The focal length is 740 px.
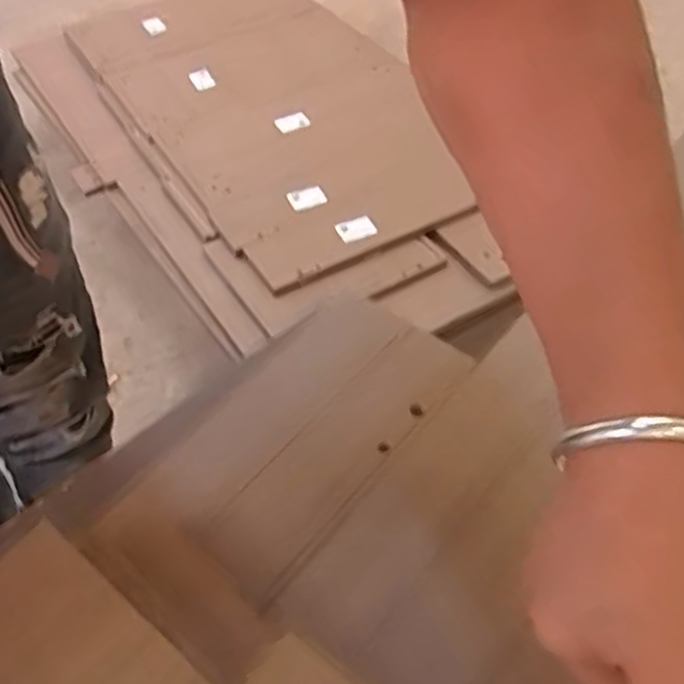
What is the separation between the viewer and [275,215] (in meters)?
1.210

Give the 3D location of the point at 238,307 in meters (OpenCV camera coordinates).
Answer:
(-0.160, -0.054, 1.117)

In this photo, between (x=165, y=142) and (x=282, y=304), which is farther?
(x=165, y=142)

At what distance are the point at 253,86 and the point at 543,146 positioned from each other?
126.5 cm

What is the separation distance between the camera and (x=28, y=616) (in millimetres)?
284

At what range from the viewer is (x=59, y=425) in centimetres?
74.9

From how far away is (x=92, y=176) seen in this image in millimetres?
1304

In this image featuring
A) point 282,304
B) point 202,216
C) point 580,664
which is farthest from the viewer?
point 202,216

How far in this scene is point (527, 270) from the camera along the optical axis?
1.001 ft

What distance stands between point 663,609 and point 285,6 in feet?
5.647

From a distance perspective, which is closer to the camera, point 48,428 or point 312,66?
point 48,428

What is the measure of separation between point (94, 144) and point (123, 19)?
42.6 cm

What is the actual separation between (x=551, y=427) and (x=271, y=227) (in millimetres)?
824

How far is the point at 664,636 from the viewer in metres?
0.230

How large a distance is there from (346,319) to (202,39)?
1.284 m

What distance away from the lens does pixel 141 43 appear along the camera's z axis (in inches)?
60.14

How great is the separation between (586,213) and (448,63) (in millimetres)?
96

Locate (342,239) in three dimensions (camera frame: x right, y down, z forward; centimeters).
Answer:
(-0.1, -16.8, 119.8)

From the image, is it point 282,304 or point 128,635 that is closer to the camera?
point 128,635

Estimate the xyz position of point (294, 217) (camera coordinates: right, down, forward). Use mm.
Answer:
(-81, -207, 1216)

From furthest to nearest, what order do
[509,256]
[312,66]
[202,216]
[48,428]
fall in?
[312,66], [202,216], [48,428], [509,256]

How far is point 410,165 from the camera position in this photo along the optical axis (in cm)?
130.2

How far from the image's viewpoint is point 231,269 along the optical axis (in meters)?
1.152
